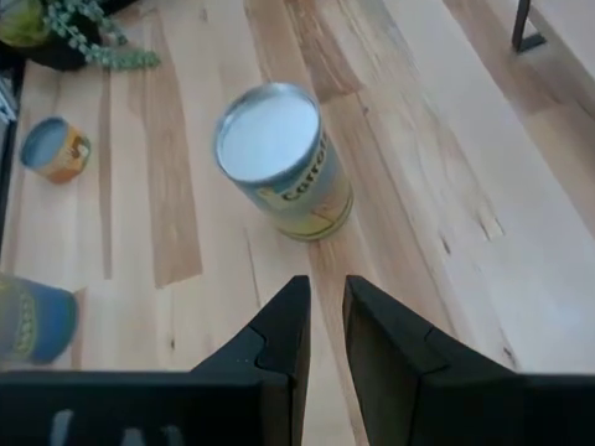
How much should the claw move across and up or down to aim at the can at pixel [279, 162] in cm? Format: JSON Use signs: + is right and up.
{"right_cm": -1.8, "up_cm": 1.0}
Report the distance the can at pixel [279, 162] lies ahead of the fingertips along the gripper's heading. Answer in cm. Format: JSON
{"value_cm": 12.3}
